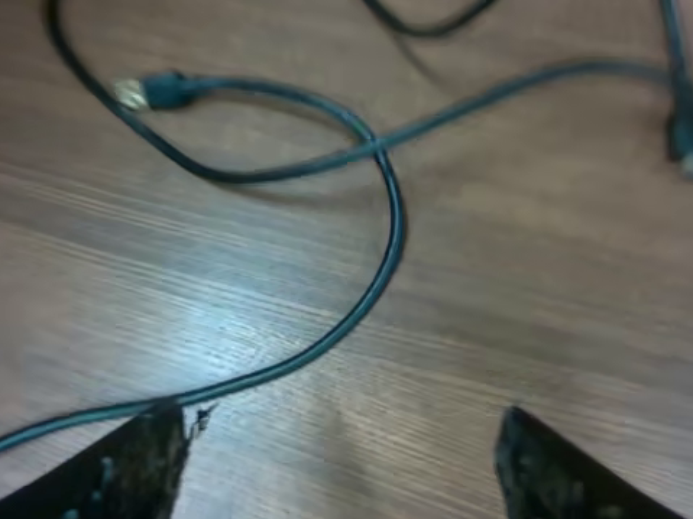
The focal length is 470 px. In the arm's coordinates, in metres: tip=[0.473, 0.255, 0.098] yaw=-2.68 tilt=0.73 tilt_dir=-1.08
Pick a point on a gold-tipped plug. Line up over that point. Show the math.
Gold-tipped plug: at (152, 91)
Where the gripper would land: (352, 409)
Gap right in the picture ≈ -0.097 m
Gap up in the picture ≈ 0.146 m
Picture right, in the arm's axes = (cos(yaw), sin(yaw)) = (cos(-2.68), sin(-2.68)) = (-0.895, -0.445)
Picture up, in the arm's axes = (-sin(yaw), cos(yaw)) = (0.445, -0.895)
Move = gap right × picture right + gap up × picture up = -0.097 × (-0.895, -0.445) + 0.146 × (0.445, -0.895) = (0.152, -0.088) m
New position = tip + move = (0.473, 0.255) + (0.152, -0.088) = (0.625, 0.167) m
Length of the move = √(0.152² + (-0.088)²) = 0.176 m
Lined up before moving (within 0.02 m)? 0.176 ≥ 0.02, so no
